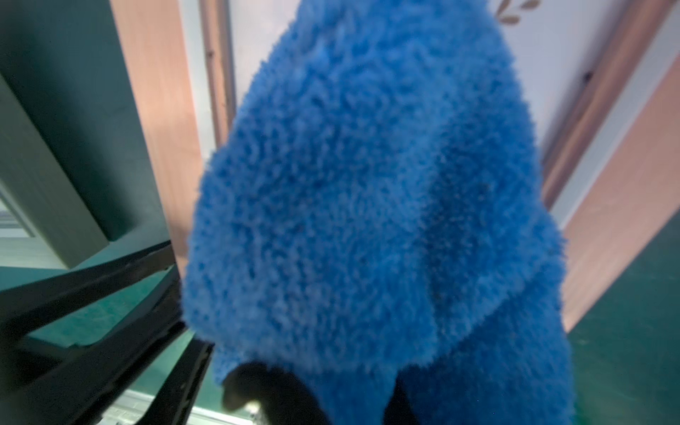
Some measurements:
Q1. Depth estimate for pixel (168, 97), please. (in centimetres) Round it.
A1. 8 centimetres

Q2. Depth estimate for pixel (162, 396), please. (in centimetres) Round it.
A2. 9 centimetres

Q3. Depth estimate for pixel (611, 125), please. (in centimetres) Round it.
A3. 7 centimetres

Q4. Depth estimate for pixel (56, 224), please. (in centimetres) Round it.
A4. 12 centimetres

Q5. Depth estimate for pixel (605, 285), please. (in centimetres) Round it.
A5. 9 centimetres

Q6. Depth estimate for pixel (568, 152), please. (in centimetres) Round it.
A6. 7 centimetres

